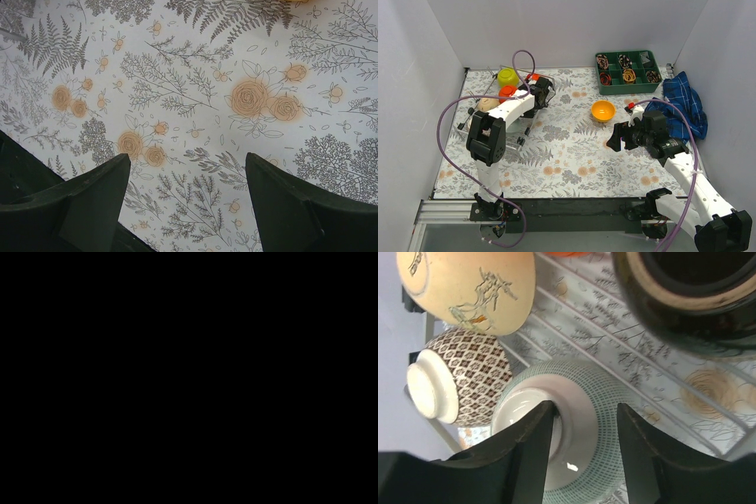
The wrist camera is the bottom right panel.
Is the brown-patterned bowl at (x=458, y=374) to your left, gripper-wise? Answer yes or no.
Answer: Yes.
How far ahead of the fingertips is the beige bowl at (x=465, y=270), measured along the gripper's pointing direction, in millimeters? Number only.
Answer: 84
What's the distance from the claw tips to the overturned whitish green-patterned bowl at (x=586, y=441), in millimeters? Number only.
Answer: 18
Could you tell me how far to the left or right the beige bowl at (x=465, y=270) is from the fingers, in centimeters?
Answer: 8.1 to the left
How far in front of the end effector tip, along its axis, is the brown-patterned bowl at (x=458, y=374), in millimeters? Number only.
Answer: 66
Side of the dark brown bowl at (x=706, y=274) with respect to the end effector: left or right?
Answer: right
